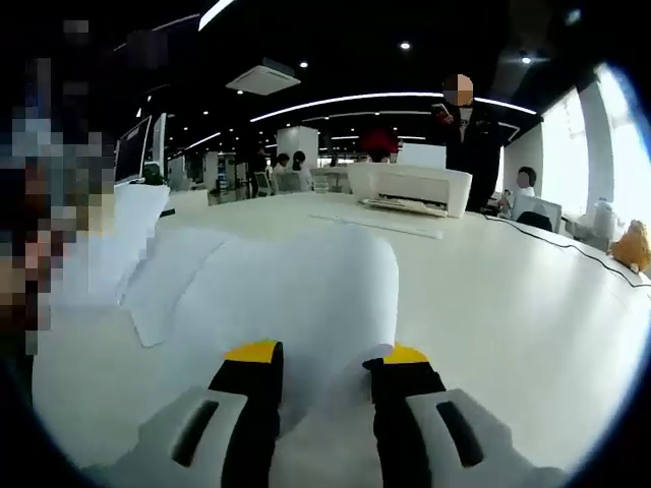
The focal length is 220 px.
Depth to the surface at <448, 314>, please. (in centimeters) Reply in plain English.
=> The surface at <448, 314> lies at roughly 15.0 centimeters from the camera.
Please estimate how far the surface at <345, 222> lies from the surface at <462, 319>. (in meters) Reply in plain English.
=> The estimated distance from the surface at <462, 319> to the surface at <345, 222> is 0.343 meters.
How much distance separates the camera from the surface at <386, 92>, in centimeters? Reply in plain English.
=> Along the camera's viewing axis, the surface at <386, 92> is 328.4 centimeters out.
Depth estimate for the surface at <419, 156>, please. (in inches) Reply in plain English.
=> The estimated depth of the surface at <419, 156> from the camera is 32.8 inches.
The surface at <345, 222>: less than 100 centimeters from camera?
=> yep
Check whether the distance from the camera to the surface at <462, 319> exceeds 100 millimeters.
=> yep
